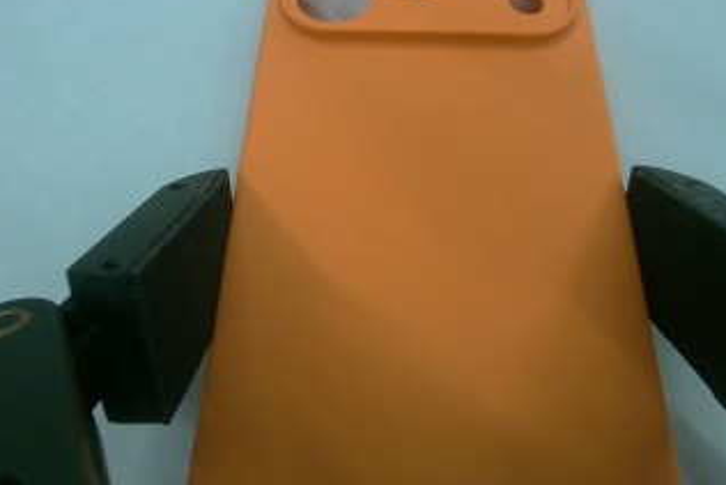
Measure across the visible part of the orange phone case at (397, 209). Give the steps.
True size ≈ 6.6 cm
Edge pixels: (235, 209), (626, 209)
Size in the image = 626 − 235 = 391 px
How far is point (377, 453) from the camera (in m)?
0.069
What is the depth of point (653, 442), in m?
0.070
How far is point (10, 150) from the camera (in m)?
0.112
